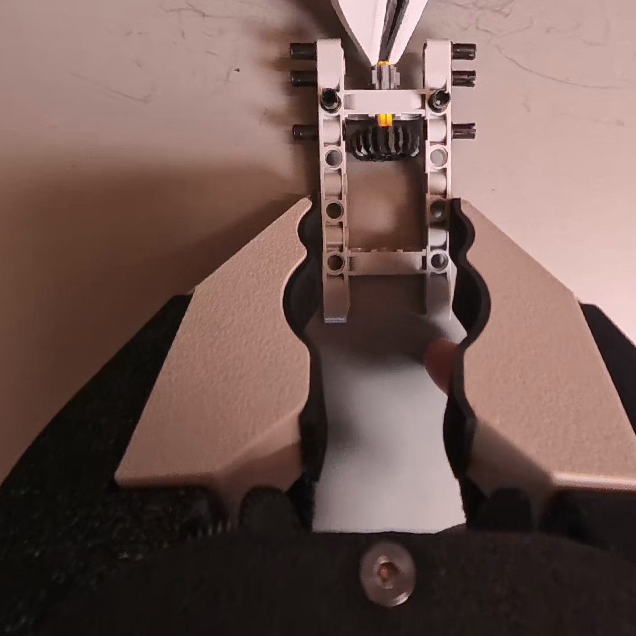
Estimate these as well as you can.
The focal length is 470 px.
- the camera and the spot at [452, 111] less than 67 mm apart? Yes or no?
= no
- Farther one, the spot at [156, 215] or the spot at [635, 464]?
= spot at [156, 215]
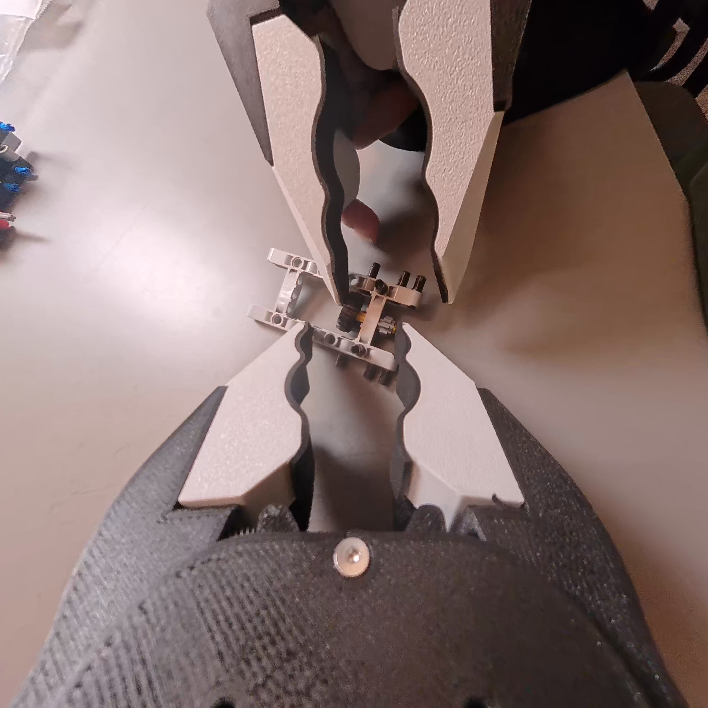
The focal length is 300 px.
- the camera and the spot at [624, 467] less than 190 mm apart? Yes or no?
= yes
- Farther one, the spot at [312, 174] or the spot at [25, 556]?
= spot at [25, 556]
